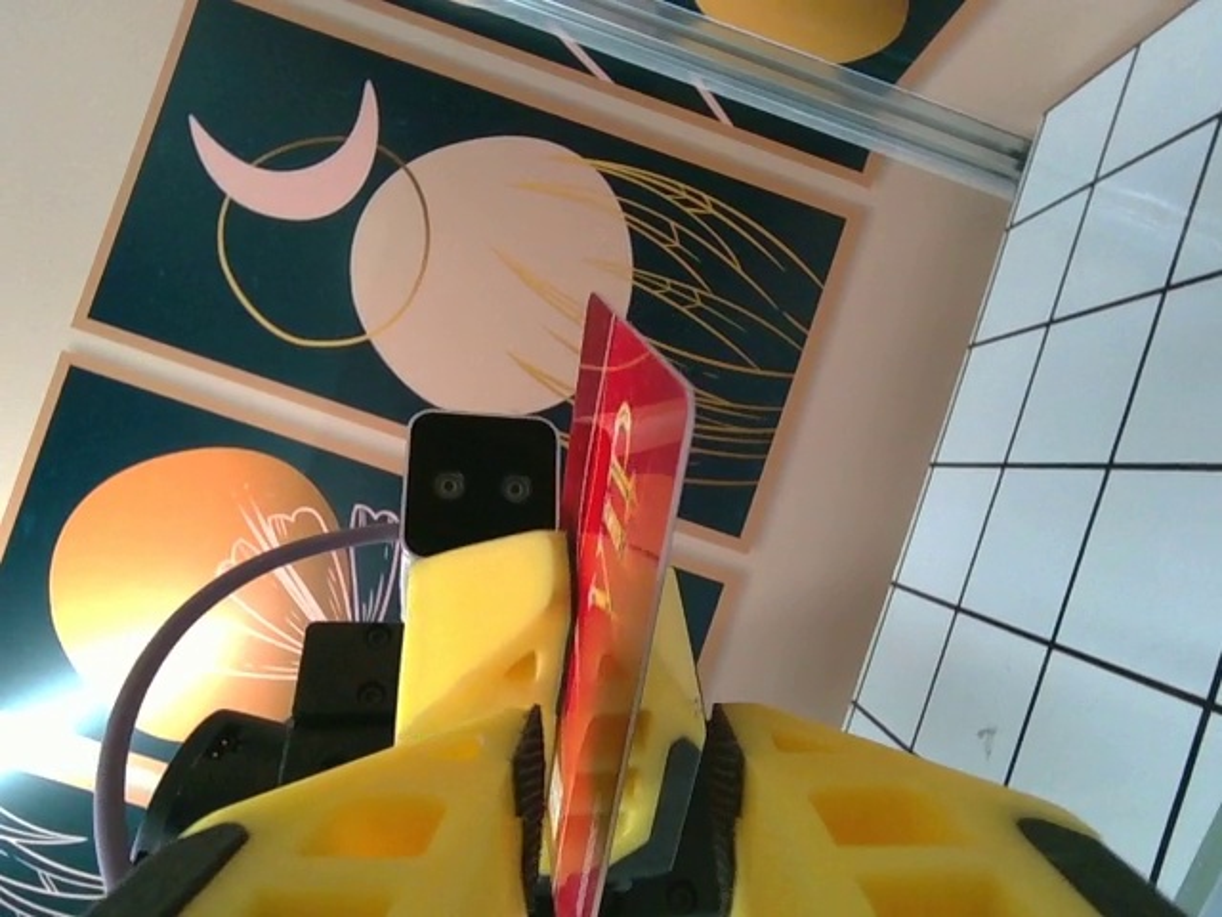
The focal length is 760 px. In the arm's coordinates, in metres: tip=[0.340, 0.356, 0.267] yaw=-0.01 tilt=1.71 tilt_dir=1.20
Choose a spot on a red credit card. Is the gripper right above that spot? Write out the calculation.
Red credit card: at (634, 409)
Spot straight below the gripper: (627, 744)
Gap right in the picture ≈ 0.039 m
Gap up in the picture ≈ -0.004 m
Picture right, in the arm's axes = (cos(yaw), sin(yaw)) = (cos(-0.01), sin(-0.01)) = (1.000, -0.010)
Picture up, in the arm's axes = (-sin(yaw), cos(yaw)) = (0.010, 1.000)
Move = gap right × picture right + gap up × picture up = 0.039 × (1.000, -0.010) + (-0.004) × (0.010, 1.000) = (0.039, -0.004) m
New position = tip + move = (0.340, 0.356) + (0.039, -0.004) = (0.379, 0.352) m
Length of the move = √(0.039² + (-0.004)²) = 0.039 m
Lined up (within 0.02 m)? 0.039 ≥ 0.02, so no
